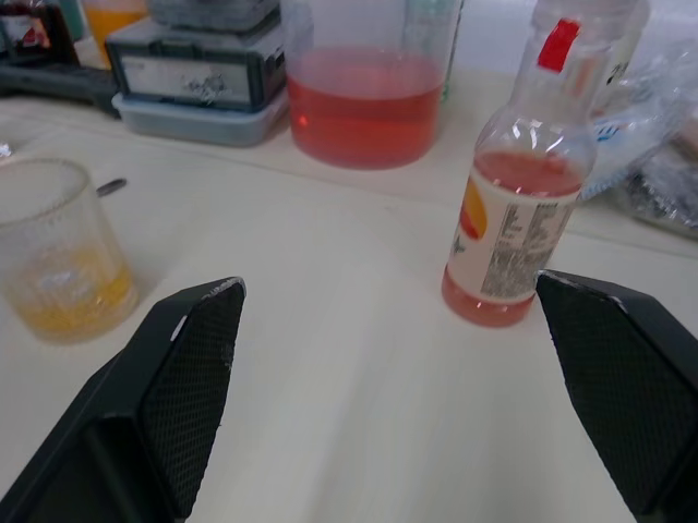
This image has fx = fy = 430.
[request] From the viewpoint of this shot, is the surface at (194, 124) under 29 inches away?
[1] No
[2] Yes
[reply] 2
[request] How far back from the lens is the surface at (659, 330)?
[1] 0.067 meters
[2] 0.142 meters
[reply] 1
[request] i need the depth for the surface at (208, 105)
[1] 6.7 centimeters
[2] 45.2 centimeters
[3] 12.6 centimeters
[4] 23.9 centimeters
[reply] 2
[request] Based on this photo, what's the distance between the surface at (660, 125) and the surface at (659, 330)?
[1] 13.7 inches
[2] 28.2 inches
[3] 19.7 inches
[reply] 1
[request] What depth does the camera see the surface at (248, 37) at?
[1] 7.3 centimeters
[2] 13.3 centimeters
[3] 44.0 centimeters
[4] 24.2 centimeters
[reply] 3
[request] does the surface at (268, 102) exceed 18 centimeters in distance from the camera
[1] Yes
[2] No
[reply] 1
